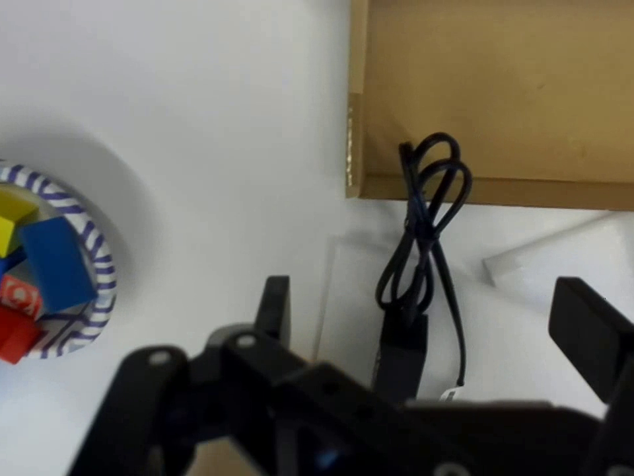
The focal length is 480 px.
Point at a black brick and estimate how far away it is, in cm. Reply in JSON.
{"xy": [401, 351], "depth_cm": 28.3}
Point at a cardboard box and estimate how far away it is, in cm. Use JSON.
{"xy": [548, 99], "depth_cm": 28.4}
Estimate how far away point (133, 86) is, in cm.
30.6
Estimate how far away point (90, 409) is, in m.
0.414
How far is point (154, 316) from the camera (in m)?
0.371
